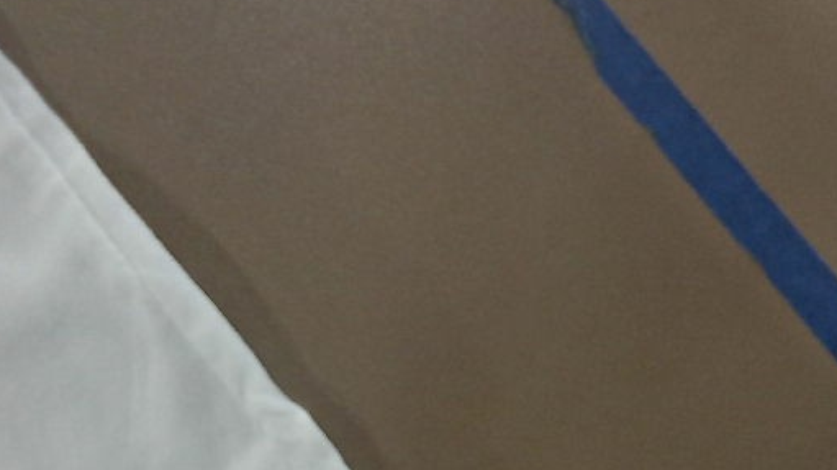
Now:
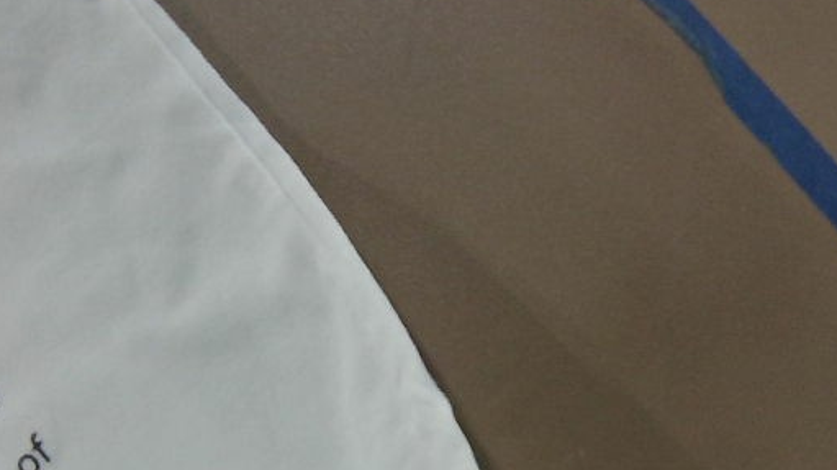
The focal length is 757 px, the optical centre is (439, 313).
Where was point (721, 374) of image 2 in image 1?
[588, 411]
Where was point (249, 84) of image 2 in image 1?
[21, 41]
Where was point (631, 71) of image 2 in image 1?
[485, 32]
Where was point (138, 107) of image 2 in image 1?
out of view
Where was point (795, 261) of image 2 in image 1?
[679, 272]
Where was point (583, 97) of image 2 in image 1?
[427, 64]
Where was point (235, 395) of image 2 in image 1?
out of view
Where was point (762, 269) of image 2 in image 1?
[639, 282]
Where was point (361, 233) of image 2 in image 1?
[154, 229]
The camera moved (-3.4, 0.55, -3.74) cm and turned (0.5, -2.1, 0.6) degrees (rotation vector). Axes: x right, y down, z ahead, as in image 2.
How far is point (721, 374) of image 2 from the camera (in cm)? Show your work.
In image 1: (588, 411)
Lens distortion: small
With the camera's turn undone = (588, 411) rotated by (-0.5, 2.1, -0.6) degrees = (618, 417)
Shift in x = 618 − 721 = -103 px
Pixels from centre = 618 − 439 = 179 px
Depth = (focal length × move right − pixels from centre × move ahead) / shift = (757 × (-3.4) − 179 × (-3.74)) / (-103) = (-2573.8 − (-669.46)) / (-103) = -1904.34 / (-103) = 18.5 cm
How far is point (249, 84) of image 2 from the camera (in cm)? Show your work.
In image 1: (21, 41)
Lens distortion: small
With the camera's turn undone = (21, 41) rotated by (-0.5, 2.1, -0.6) degrees = (55, 58)
Shift in x = 55 − 249 = -194 px
Pixels from centre = 55 − 439 = -384 px
Depth = (focal length × move right − pixels from centre × move ahead) / shift = (757 × (-3.4) − (-384) × (-3.74)) / (-194) = (-2573.8 − 1436.16) / (-194) = -4009.96 / (-194) = 20.7 cm
